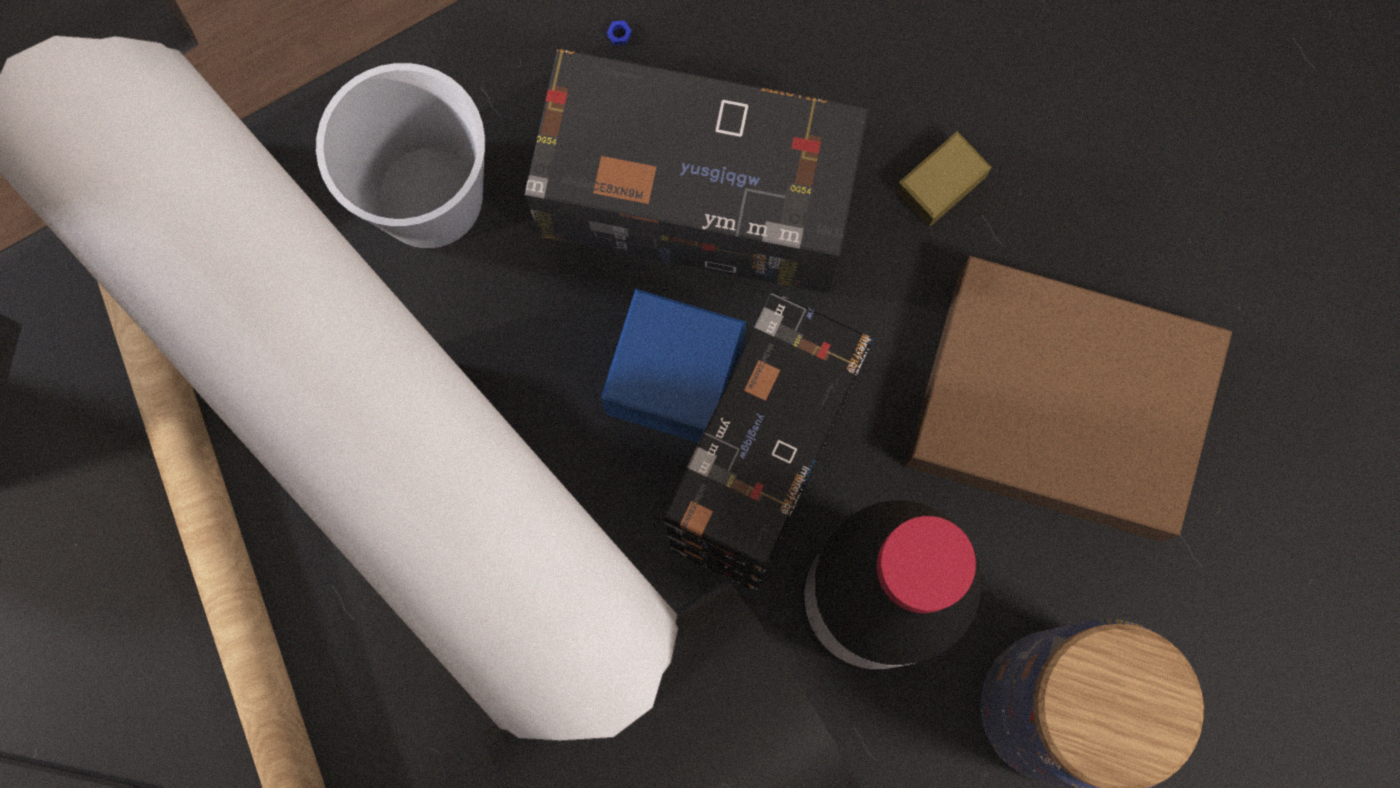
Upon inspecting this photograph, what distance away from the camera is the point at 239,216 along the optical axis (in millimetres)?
415

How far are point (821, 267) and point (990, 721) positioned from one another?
20.3 cm

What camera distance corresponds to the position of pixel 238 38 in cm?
167.5

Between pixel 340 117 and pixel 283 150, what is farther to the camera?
pixel 283 150

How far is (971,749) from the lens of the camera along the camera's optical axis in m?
0.826

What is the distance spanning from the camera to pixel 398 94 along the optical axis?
0.812m

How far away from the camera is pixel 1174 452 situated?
2.662 ft

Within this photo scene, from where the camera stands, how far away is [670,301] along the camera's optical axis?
0.808 metres

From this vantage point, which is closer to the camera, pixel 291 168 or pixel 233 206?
pixel 233 206

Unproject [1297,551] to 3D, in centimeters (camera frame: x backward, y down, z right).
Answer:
(-83.9, 6.9, 26.2)

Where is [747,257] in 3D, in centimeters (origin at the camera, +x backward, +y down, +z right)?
(-82.1, -5.9, 2.0)

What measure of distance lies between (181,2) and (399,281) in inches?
36.55

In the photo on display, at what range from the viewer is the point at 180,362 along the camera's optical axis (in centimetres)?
42.4

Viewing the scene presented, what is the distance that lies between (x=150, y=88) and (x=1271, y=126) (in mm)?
596

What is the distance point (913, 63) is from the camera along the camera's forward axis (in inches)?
34.47

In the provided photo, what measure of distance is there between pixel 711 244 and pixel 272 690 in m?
0.265

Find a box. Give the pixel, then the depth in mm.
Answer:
[764, 440], 686 mm

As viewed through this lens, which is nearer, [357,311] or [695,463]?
[357,311]
